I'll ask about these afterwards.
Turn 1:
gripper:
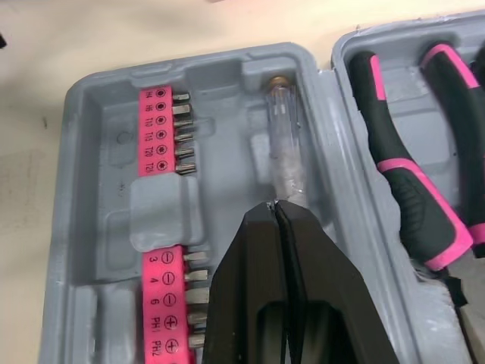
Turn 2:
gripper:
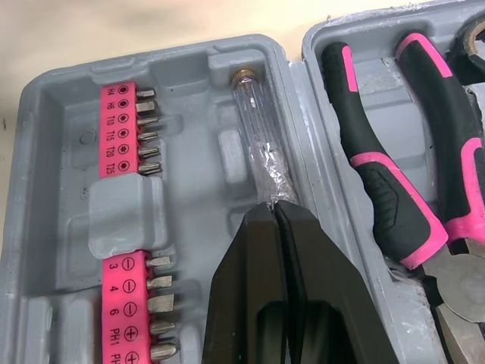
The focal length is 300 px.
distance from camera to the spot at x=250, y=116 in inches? 5.0 inches.
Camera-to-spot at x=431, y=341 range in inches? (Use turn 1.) Close to 3.9 inches.
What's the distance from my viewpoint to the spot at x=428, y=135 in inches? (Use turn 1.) About 5.1 inches.
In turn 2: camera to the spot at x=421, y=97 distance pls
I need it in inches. 5.0 inches, roughly.
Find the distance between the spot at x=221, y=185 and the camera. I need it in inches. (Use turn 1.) 5.0 inches or so.
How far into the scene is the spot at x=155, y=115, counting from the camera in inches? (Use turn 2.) It's about 5.3 inches away.
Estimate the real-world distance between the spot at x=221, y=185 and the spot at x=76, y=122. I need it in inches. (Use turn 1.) It comes to 2.9 inches.
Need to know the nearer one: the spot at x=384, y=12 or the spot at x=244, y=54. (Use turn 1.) The nearer one is the spot at x=244, y=54.
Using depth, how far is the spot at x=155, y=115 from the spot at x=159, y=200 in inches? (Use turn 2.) I'd say 1.7 inches.
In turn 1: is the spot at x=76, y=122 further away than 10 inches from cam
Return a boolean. False
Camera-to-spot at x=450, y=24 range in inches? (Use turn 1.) The depth is 5.4 inches.
